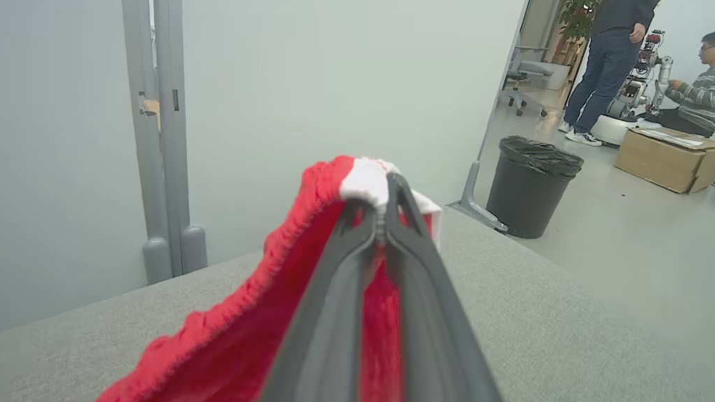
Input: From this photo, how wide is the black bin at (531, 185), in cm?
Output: Around 24.2 centimeters.
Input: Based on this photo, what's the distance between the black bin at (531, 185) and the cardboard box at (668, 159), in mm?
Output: Around 1904 millimeters.
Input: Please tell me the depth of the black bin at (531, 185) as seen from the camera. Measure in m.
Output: Around 1.181 meters.
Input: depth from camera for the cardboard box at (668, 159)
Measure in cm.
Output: Around 233.5 centimeters.
